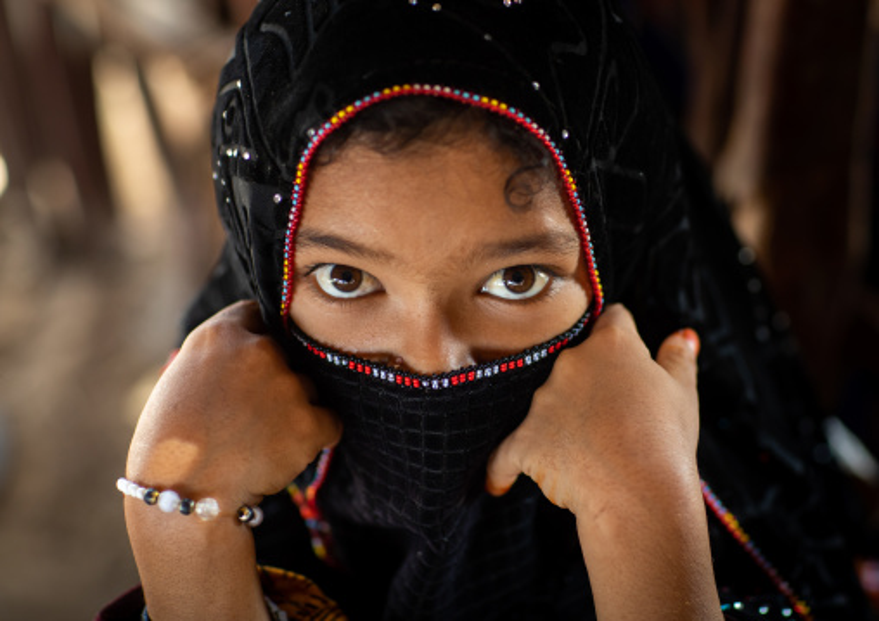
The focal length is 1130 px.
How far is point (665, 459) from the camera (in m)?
0.423
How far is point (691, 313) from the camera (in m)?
0.519
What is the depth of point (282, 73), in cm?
42.3
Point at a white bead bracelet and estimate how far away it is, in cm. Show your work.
Position in the image: (186, 504)
Endpoints: (116, 488), (262, 519)
Size in the image = sqrt((262 - 116)^2 + (519 - 488)^2) = 149 px
True size ≈ 5.6 cm
Distance from the camera = focal length * true size / size in the image = 1130 * 5.6 / 149 = 42.5 cm
